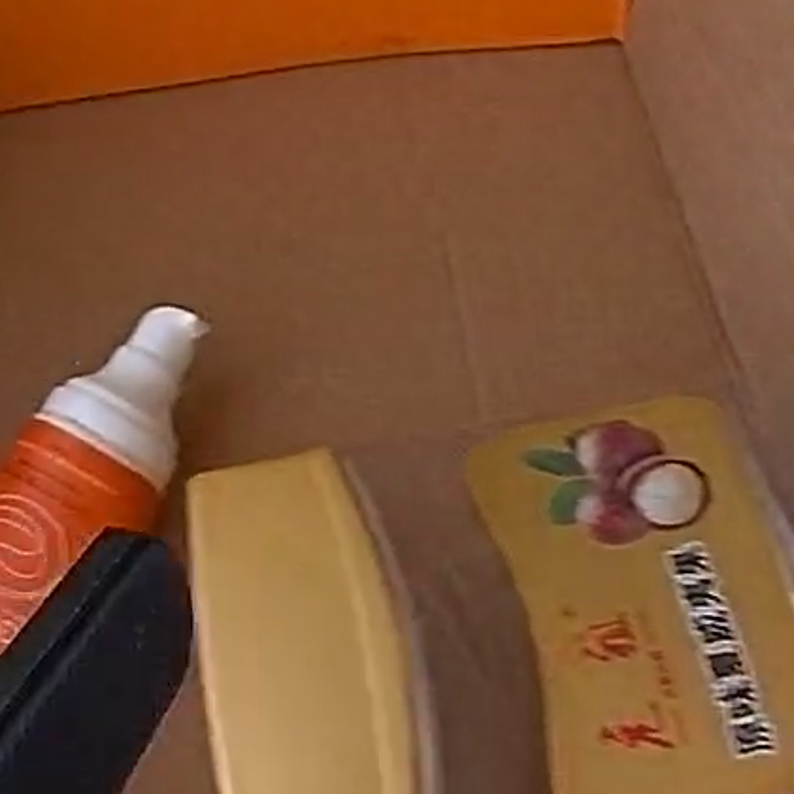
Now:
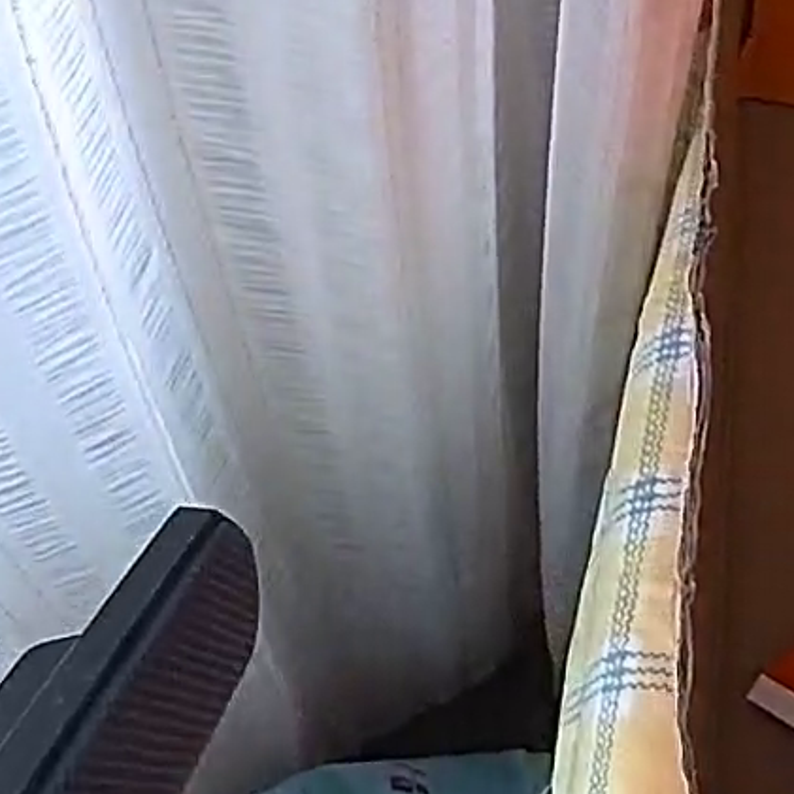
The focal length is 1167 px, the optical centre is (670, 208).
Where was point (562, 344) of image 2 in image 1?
out of view
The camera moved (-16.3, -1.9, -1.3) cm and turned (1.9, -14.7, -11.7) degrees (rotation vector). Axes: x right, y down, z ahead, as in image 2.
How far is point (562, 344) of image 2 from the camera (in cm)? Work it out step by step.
Match in image 1: out of view, so can't triangulate
Depth by eye ≈ 42.5 cm
